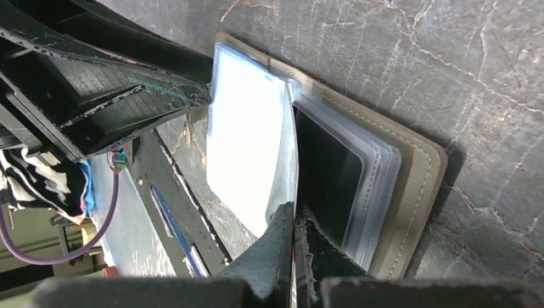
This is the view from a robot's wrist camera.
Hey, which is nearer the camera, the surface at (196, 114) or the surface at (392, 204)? The surface at (392, 204), by the look of it.
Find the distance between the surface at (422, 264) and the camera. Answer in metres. The surface at (422, 264) sits about 0.125 m away.
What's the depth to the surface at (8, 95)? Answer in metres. I'd say 0.188 m.
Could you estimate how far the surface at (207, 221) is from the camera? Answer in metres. Maybe 0.296 m.
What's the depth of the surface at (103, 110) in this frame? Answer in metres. Roughly 0.210 m.
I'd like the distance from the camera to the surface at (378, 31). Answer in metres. Its depth is about 0.128 m.
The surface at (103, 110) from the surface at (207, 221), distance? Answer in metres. They're about 0.124 m apart.
